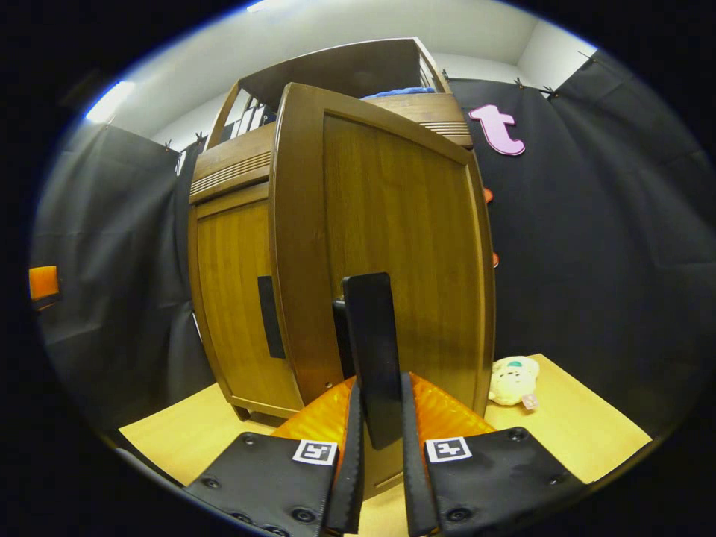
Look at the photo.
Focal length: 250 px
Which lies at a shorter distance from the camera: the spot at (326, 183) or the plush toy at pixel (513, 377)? The spot at (326, 183)
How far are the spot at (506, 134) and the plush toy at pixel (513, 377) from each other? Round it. 99 cm
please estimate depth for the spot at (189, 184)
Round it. 78 cm
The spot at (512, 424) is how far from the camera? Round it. 35 cm
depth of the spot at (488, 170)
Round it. 72 cm
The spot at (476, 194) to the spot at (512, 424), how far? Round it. 56 cm
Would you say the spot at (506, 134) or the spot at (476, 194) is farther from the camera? The spot at (506, 134)
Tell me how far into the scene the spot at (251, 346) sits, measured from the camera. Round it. 41 cm
